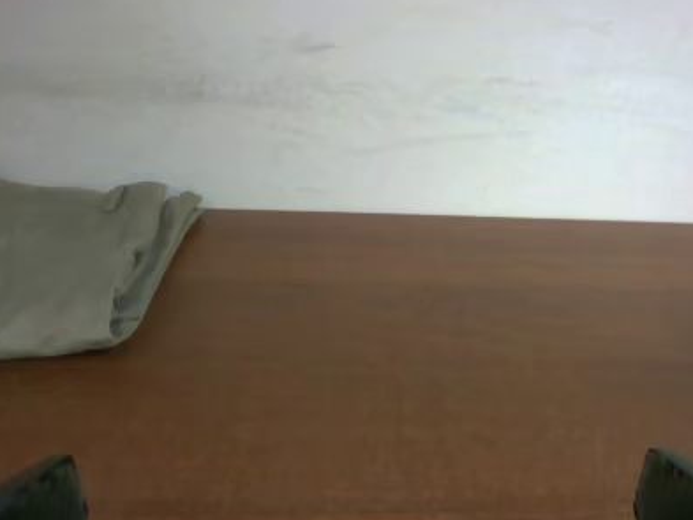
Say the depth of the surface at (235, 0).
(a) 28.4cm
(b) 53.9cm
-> b
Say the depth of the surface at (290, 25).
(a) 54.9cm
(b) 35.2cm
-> a
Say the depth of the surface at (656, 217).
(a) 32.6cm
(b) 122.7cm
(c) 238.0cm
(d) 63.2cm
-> d
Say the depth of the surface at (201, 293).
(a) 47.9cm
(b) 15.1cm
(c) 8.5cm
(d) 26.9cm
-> a
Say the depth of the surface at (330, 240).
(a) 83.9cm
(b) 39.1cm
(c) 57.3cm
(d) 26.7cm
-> c
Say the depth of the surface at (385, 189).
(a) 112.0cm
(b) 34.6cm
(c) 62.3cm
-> c
